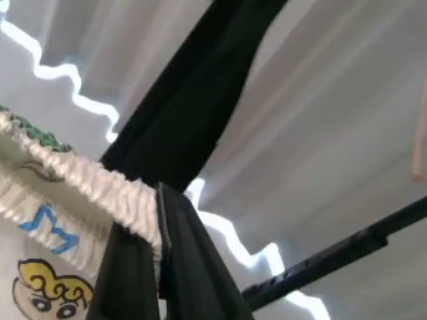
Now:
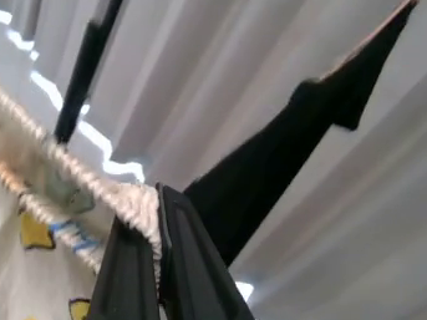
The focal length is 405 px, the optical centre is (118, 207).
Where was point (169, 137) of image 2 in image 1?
[101, 29]
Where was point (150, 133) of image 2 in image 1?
[79, 27]
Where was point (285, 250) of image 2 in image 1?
[234, 144]
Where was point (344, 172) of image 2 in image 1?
[291, 53]
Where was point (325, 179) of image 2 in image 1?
[272, 63]
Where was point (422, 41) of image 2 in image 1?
out of view
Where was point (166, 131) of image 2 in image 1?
[96, 22]
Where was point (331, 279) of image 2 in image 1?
[280, 168]
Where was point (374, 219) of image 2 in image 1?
[322, 102]
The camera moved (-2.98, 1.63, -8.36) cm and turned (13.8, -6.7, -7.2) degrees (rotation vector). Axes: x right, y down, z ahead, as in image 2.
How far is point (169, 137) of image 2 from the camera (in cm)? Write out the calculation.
In image 1: (101, 29)
Lens distortion: small
Without the rotation = (101, 29) rotated by (-13.8, 6.7, 7.2) degrees = (163, 138)
Disparity in x = 163 - 169 = -6 px, too small to triangulate
Depth: about 140.8 cm
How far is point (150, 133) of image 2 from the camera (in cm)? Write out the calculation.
In image 1: (79, 27)
Lens distortion: small
Without the rotation = (79, 27) rotated by (-13.8, 6.7, 7.2) degrees = (143, 134)
Disparity in x = 143 - 150 = -7 px, too small to triangulate
Depth: about 150.4 cm
